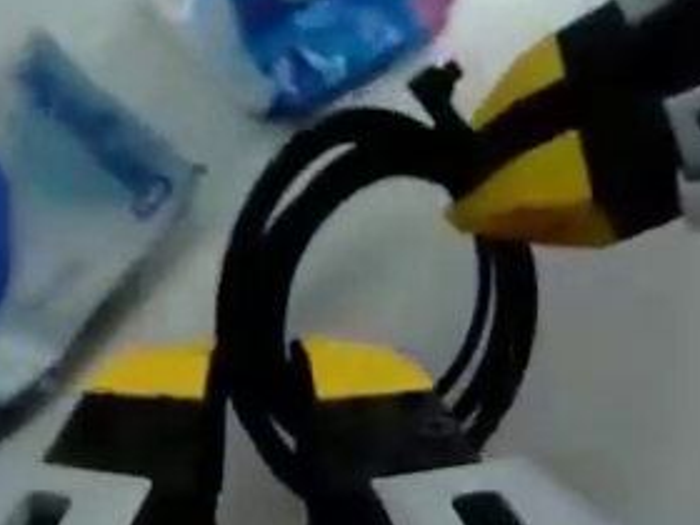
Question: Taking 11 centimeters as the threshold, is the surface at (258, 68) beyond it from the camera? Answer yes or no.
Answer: yes

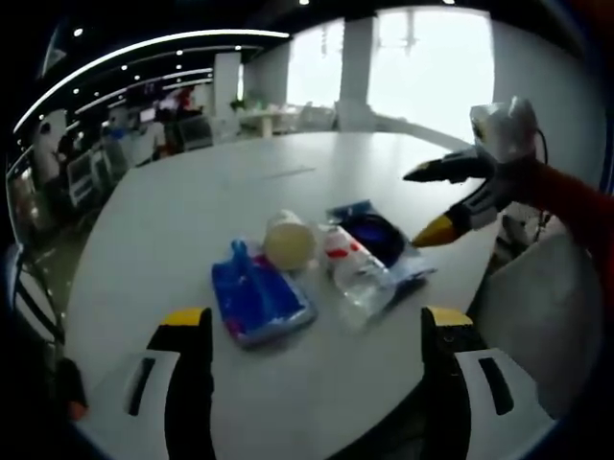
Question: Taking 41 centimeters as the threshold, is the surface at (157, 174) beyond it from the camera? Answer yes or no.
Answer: yes

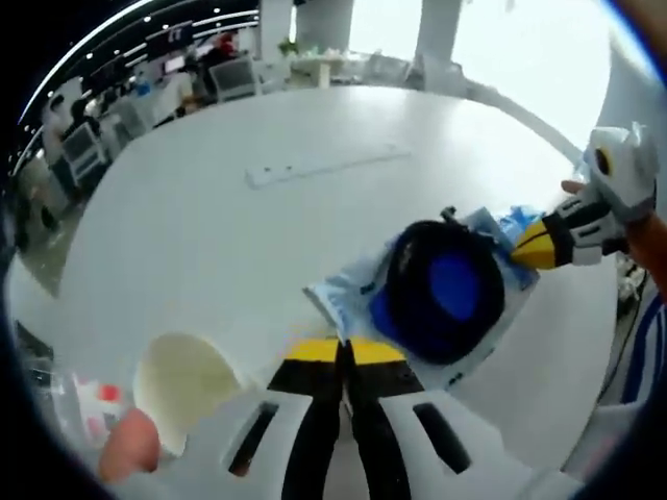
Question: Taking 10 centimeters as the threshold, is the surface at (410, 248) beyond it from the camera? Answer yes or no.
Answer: yes

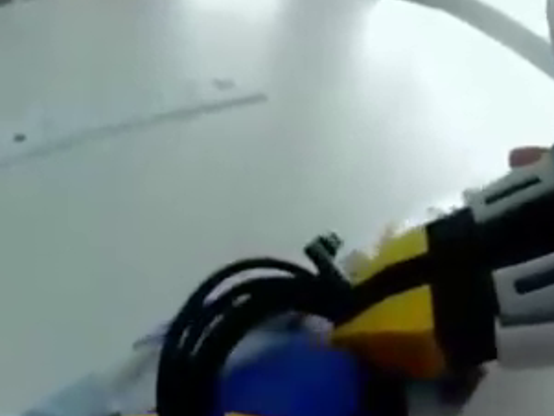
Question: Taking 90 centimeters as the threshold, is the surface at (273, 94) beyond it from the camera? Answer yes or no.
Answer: no

